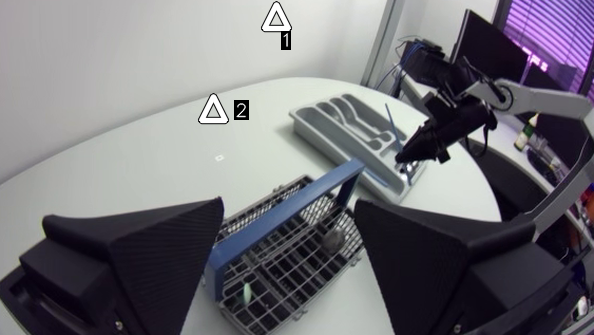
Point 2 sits 664 millimetres from the camera.
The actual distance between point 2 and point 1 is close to 388 millimetres.
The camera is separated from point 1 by 699 millimetres.
